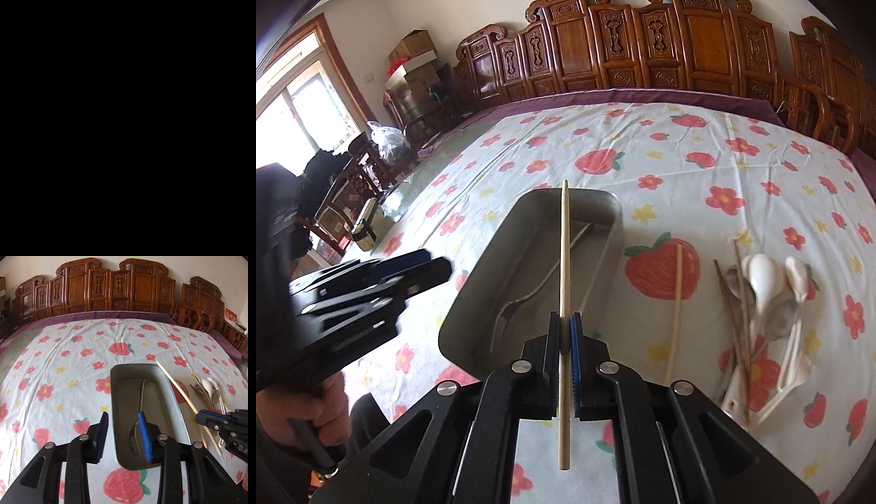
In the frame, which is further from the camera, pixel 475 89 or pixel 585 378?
pixel 475 89

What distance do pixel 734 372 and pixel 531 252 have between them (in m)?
0.254

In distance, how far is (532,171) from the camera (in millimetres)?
407

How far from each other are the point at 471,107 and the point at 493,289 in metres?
1.864

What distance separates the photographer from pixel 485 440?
4.5cm

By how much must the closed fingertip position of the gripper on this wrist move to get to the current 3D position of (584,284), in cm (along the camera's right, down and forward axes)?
(1.9, -1.3, 11.2)

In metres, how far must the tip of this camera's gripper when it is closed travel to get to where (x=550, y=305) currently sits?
0.111

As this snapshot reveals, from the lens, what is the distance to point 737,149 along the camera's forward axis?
0.998 feet

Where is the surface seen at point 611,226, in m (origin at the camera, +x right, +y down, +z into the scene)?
(0.053, -0.040, 0.267)

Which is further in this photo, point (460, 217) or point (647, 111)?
point (647, 111)

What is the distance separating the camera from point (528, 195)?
272 millimetres

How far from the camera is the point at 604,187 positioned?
32.4 centimetres

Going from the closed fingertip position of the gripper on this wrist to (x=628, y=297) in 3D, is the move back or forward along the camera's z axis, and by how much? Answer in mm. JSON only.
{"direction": "forward", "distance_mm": 92}

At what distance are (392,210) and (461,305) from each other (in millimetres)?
571

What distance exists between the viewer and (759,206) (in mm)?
230

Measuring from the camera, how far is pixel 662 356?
180mm

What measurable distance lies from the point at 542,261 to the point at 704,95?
3.495 feet

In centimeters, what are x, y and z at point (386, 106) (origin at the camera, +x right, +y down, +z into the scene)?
(-146.2, -127.2, 122.8)

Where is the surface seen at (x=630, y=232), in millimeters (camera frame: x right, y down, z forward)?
(75, -34, 267)

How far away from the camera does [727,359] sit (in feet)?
0.518

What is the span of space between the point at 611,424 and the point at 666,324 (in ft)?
0.330

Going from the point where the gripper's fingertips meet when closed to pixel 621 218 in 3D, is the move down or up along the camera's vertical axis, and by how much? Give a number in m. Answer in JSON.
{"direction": "up", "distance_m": 0.078}

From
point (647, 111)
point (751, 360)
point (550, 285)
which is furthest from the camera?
point (647, 111)

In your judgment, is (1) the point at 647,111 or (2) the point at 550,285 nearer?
(2) the point at 550,285

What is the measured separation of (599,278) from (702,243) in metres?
0.133

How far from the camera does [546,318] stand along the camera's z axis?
0.760ft

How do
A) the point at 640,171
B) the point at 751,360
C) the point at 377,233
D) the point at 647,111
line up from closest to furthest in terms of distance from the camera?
the point at 751,360 → the point at 640,171 → the point at 647,111 → the point at 377,233
